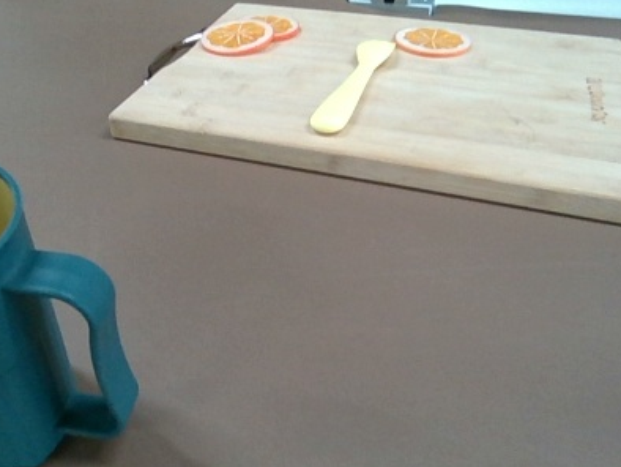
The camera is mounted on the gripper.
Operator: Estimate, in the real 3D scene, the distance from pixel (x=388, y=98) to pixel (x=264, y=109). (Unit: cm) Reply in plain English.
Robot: The distance from pixel (x=388, y=98) to pixel (x=264, y=109) is 8.5 cm.
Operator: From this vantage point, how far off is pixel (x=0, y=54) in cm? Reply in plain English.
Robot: The camera is separated from pixel (x=0, y=54) by 52.0 cm.
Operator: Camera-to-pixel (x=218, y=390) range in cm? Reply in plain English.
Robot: The camera is separated from pixel (x=218, y=390) by 24.5 cm.
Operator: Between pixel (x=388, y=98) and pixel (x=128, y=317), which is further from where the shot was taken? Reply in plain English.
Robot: From the camera's viewpoint, the farther of pixel (x=128, y=317) and pixel (x=388, y=98) is pixel (x=388, y=98).
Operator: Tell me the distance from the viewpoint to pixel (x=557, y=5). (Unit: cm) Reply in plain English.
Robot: The camera sees pixel (x=557, y=5) at a depth of 65.5 cm.
